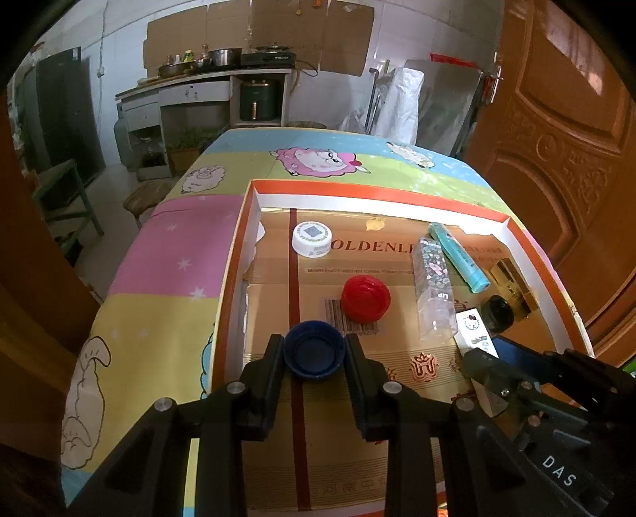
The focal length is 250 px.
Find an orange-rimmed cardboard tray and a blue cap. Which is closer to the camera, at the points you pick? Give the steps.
Orange-rimmed cardboard tray: at (314, 462), depth ≈ 9.5 cm
Blue cap: at (312, 347), depth ≈ 12.0 cm
Depths: 9.5 < 12.0
Answer: orange-rimmed cardboard tray
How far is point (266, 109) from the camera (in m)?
1.226
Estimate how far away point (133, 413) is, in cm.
9.2
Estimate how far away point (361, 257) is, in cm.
18.5
